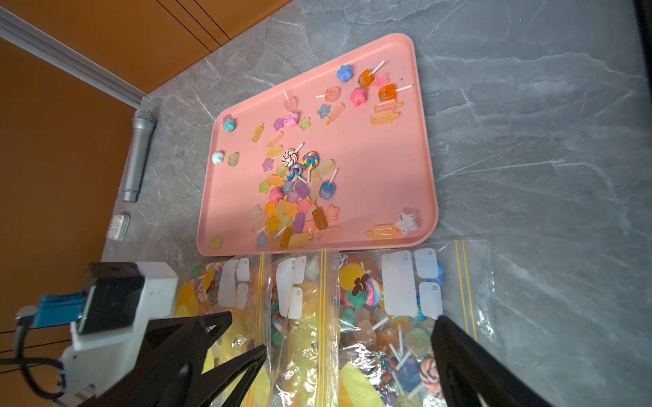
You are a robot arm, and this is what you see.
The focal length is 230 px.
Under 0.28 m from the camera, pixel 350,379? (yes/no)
yes
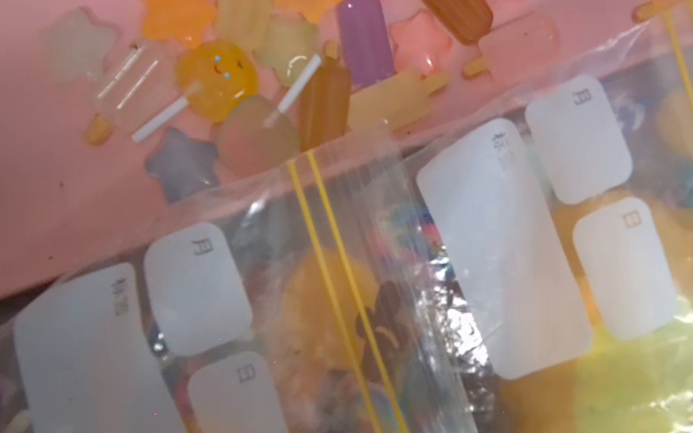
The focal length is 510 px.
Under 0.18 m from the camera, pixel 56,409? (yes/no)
yes
